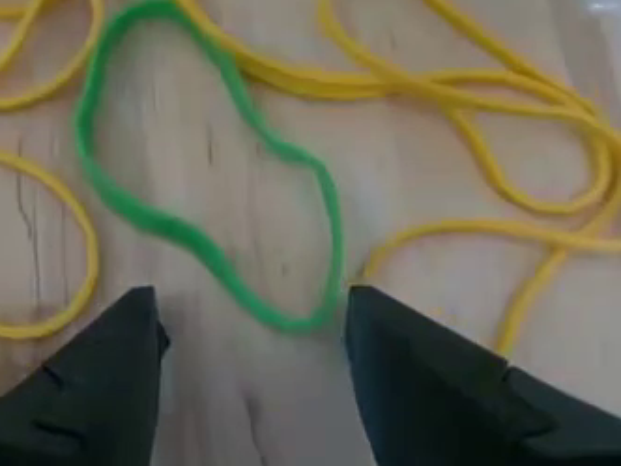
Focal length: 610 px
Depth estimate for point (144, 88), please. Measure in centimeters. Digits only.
11.6
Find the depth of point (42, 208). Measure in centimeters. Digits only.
10.5
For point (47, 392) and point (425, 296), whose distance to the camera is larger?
point (425, 296)
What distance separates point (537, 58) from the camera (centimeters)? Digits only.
14.2
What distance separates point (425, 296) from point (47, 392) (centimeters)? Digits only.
7.6
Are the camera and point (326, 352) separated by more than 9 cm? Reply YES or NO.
YES
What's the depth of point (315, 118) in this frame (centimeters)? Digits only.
12.4
